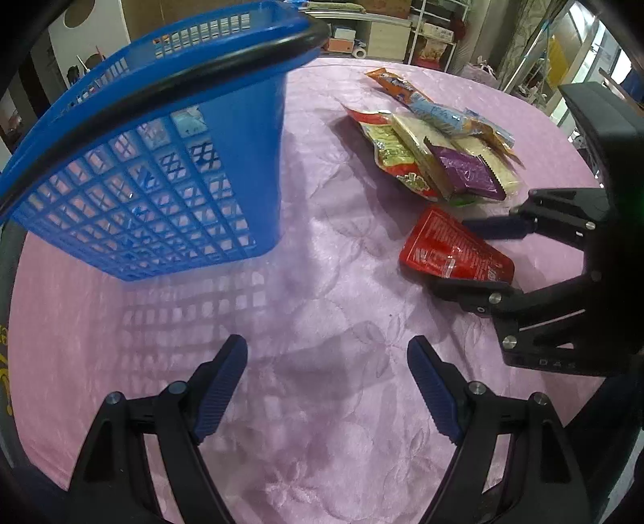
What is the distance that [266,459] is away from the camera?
0.348 feet

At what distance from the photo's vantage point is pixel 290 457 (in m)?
0.108

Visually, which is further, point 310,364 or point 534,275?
point 534,275

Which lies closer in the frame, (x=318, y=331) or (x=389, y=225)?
(x=318, y=331)

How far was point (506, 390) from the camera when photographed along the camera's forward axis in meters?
0.126

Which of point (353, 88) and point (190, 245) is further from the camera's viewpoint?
point (353, 88)

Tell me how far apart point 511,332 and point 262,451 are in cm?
14.4

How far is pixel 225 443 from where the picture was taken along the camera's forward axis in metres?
0.107

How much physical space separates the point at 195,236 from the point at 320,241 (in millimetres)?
80

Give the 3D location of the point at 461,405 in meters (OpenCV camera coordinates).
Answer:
(0.044, 0.044, 0.063)

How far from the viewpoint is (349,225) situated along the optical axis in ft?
0.559

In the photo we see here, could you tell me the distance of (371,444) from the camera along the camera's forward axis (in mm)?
113

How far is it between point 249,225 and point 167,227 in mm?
45

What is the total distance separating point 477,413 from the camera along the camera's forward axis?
0.185 ft

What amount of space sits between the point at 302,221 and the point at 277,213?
37mm

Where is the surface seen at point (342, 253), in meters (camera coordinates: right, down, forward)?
(0.011, -0.011, 0.161)

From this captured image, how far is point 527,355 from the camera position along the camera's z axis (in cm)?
7.5

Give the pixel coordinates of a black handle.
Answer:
(160, 85)
